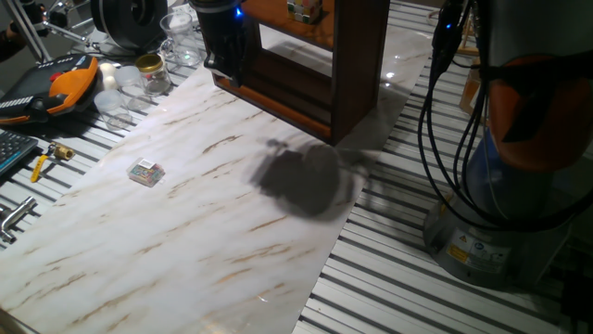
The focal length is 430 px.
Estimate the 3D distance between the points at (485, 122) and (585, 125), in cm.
10.5
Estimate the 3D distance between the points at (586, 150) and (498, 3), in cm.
19.8
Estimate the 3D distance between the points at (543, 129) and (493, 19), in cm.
13.7
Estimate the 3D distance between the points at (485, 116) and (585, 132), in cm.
10.6
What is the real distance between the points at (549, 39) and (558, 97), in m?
0.064
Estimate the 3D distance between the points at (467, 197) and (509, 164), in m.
0.174
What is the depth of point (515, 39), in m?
0.469
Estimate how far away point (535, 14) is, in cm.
44.7
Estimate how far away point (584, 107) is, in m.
0.466
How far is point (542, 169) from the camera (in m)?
0.505
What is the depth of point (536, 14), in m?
0.446
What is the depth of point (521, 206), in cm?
65.2
